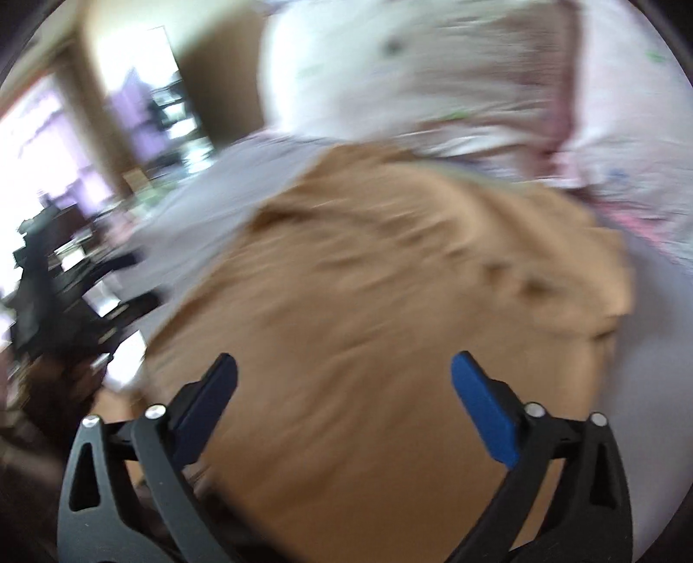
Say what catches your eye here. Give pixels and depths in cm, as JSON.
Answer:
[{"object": "garment", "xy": [390, 303], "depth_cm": 18.3}]

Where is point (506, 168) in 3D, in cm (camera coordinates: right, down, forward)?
(18.6, -13.5, 24.7)

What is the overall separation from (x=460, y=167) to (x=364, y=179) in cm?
12.8

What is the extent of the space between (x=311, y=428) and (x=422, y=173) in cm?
29.5

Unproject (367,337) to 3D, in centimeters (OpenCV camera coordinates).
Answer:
(1.3, 3.5, 16.9)

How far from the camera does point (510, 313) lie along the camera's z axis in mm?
160

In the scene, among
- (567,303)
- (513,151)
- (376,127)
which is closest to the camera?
(567,303)

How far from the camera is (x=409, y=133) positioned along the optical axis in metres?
0.298

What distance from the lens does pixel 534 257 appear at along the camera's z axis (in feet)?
0.608

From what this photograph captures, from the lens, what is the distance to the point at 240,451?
128 mm

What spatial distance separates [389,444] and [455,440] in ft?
0.122

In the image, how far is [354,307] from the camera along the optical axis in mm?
186

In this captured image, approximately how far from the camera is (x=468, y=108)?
231 millimetres

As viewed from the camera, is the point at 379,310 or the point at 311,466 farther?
the point at 379,310

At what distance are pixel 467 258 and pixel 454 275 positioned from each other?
24mm

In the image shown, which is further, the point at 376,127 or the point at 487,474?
the point at 376,127

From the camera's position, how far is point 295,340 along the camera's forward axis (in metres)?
0.175

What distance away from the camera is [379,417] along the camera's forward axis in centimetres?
13.5
